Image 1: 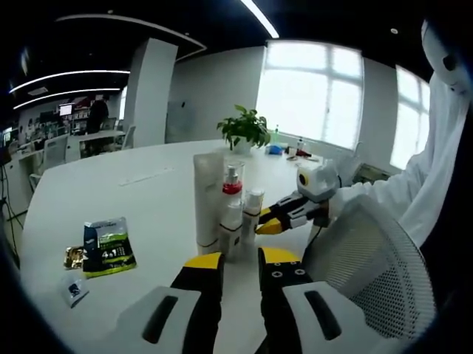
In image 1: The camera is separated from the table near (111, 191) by 38.9cm.
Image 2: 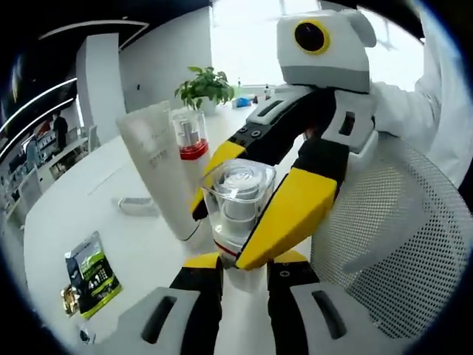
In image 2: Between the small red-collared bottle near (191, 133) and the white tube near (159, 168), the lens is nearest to the white tube.
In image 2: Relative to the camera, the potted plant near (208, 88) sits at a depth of 83.4cm.
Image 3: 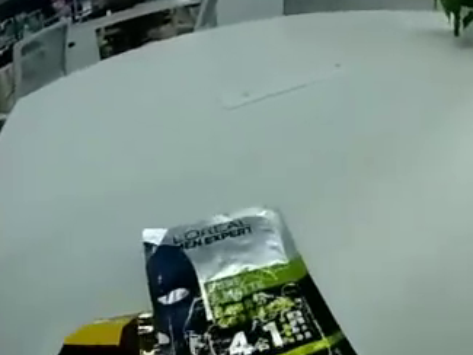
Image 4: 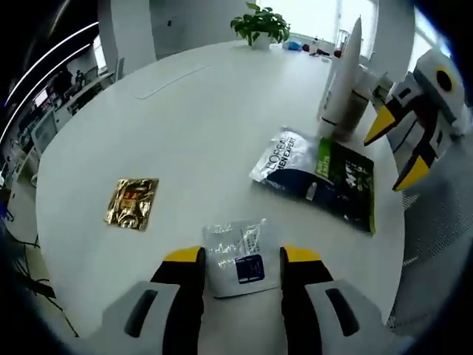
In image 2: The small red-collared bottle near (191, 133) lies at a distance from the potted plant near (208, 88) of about 84.9cm.
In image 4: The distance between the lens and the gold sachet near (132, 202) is 14.6cm.
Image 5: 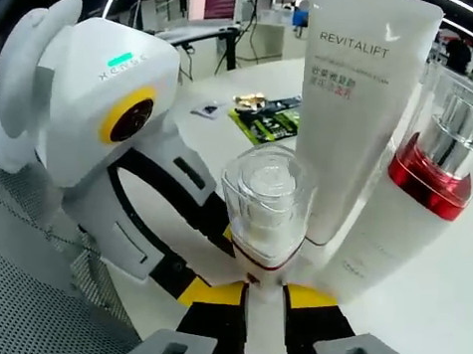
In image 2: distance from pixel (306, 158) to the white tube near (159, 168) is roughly 11.8cm
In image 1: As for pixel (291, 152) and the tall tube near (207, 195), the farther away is pixel (291, 152).
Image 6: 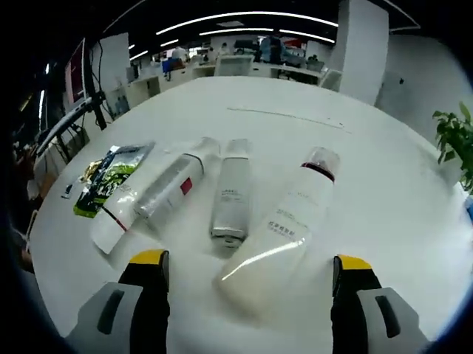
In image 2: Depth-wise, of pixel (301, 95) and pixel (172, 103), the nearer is pixel (301, 95).
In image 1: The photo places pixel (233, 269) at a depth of 23.9cm.
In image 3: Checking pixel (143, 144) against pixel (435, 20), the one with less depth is pixel (143, 144).
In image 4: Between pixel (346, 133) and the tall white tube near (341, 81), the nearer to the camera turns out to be the tall white tube near (341, 81).
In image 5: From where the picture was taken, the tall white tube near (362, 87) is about 6.8cm away.
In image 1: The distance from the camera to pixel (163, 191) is 46.1cm.
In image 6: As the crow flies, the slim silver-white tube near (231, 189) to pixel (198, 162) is 5.4cm.
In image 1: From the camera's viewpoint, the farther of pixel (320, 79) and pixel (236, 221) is pixel (320, 79).
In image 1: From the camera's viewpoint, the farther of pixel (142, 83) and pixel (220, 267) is pixel (142, 83).
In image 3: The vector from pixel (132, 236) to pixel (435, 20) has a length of 139.5cm.
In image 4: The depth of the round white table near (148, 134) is 21.8cm.
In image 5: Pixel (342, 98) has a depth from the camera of 7.7cm.
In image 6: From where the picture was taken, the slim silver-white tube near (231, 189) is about 13.1cm away.
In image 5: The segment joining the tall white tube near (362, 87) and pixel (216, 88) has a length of 42.7cm.
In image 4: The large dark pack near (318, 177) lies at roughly 15.9cm from the camera.
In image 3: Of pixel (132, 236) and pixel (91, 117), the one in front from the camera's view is pixel (132, 236).
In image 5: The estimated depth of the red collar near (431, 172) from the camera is 5.1cm.
